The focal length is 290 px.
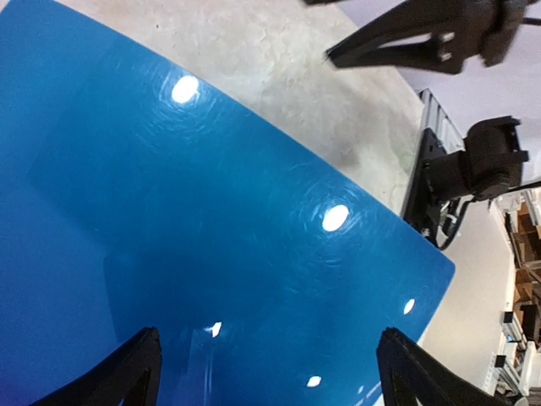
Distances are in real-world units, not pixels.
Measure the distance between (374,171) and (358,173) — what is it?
31 millimetres

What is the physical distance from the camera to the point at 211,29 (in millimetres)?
250

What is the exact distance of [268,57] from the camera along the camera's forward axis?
0.909 feet

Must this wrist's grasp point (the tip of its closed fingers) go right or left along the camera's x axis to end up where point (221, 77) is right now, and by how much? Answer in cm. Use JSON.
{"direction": "left", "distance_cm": 4.2}

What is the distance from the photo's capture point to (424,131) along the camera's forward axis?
408 mm

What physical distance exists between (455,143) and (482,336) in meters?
0.383

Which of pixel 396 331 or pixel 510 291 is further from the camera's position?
pixel 510 291

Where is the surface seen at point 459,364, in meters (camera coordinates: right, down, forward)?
(0.313, 0.271, 0.346)

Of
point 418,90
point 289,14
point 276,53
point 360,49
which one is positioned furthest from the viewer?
point 418,90

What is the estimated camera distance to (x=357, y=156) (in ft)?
1.010

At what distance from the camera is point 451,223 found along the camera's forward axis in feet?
1.239

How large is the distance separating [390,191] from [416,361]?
0.284 metres

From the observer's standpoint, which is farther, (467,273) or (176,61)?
(467,273)

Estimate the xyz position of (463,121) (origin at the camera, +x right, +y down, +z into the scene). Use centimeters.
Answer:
(40.3, -15.9, 48.8)

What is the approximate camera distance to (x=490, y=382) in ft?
1.369

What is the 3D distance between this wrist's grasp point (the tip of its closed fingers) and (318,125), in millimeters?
239

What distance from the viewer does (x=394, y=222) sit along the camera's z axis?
0.477 ft

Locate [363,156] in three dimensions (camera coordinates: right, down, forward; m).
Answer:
(0.107, -0.047, 0.313)

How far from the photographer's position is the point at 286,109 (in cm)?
27.1

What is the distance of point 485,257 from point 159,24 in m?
0.648

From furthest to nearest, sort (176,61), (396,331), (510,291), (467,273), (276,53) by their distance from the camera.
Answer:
(510,291) → (467,273) → (276,53) → (176,61) → (396,331)

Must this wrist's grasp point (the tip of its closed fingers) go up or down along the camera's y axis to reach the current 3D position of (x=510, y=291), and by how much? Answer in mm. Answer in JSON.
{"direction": "down", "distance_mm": 186}

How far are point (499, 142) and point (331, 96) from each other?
206 mm

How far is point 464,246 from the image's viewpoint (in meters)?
0.406

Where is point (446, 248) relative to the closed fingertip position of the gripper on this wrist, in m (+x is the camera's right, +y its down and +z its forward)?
(0.264, 0.021, 0.274)

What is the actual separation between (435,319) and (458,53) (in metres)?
0.344

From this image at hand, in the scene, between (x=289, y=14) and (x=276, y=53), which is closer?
(x=276, y=53)
